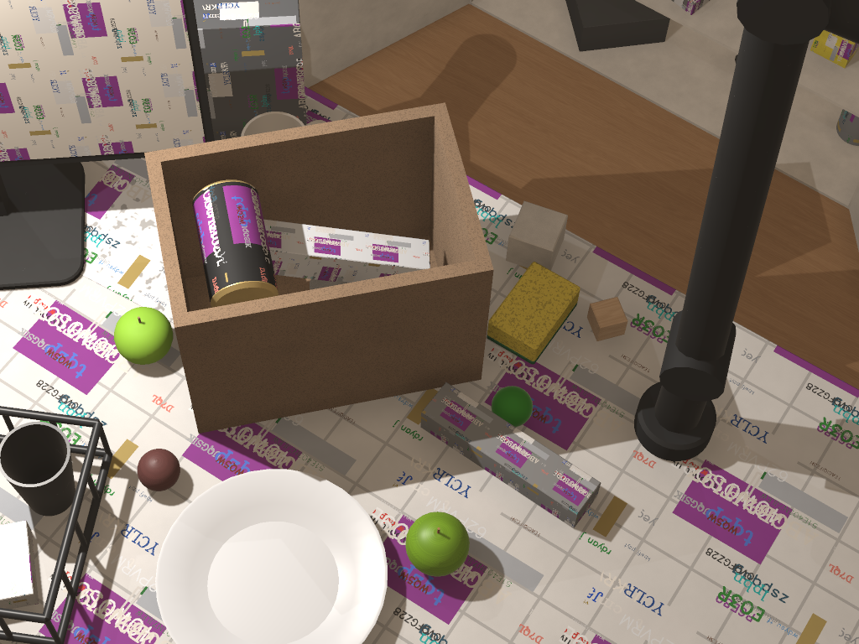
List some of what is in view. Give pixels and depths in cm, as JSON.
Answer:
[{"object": "ball", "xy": [512, 405], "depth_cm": 163.1}]

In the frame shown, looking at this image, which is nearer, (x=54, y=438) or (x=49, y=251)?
(x=54, y=438)

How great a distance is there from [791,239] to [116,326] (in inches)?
61.40

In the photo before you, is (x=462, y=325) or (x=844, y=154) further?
(x=844, y=154)

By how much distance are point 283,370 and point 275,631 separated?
0.830 ft

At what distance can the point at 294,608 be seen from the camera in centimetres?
155.7

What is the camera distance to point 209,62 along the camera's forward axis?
67.57 inches

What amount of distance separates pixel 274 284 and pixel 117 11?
293 mm

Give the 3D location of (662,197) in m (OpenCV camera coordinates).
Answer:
(0.423, -0.226, 2.912)

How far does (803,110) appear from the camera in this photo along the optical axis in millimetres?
3012

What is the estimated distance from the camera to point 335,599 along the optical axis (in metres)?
1.562

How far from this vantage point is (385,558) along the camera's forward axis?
61.52 inches

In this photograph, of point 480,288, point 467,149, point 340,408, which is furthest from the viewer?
point 467,149

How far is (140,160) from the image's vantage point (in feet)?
5.972

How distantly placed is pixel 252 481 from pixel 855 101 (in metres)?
1.536

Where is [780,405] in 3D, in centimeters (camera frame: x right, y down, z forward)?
(36.9, 8.8, 168.5)

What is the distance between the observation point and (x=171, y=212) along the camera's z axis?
1629 mm

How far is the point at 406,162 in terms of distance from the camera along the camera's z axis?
5.399 feet
